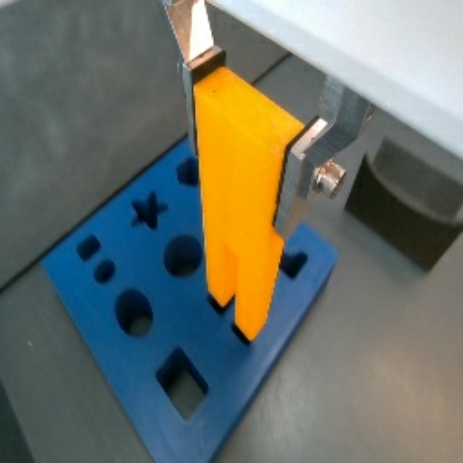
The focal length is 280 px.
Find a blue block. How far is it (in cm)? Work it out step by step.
Pixel: (138, 263)
Opposite edges: (72, 231), (269, 370)
Size in pixels = √((269 − 72)² + (370 − 231)²) = 241 px
Actual size ≈ 24.1 cm
Distance = focal length × actual size ÷ size in pixels = 280 × 24.1 ÷ 241 = 28.0 cm
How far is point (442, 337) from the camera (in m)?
0.312
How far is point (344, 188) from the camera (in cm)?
41.7
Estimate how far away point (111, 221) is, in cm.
32.5
